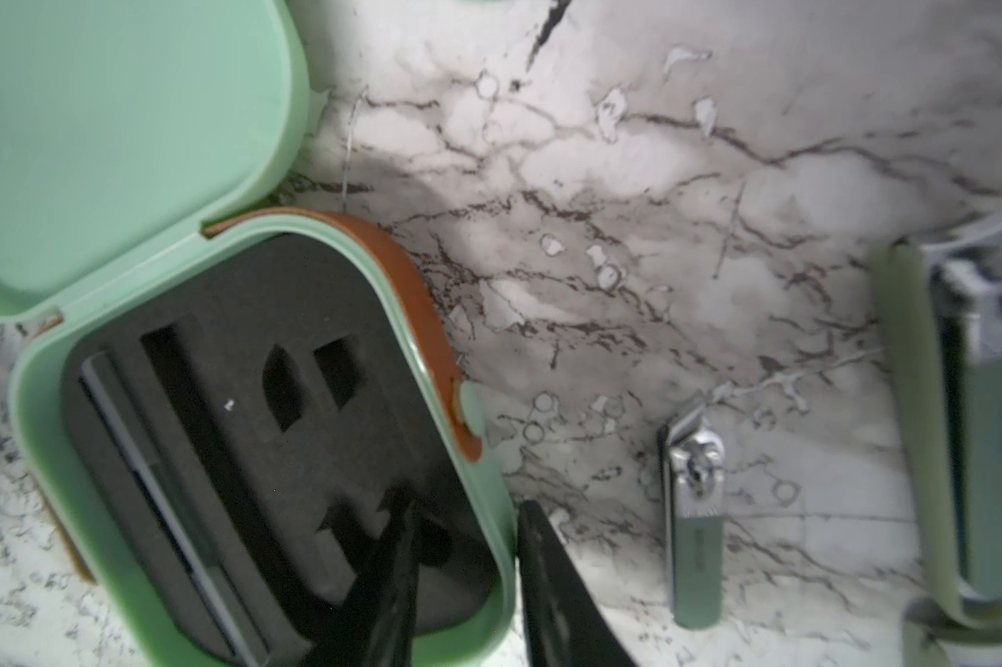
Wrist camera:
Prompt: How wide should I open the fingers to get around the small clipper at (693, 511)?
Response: 12 millimeters

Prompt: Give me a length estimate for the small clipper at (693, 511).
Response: 55 millimeters

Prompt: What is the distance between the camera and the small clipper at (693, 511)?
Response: 88 millimeters

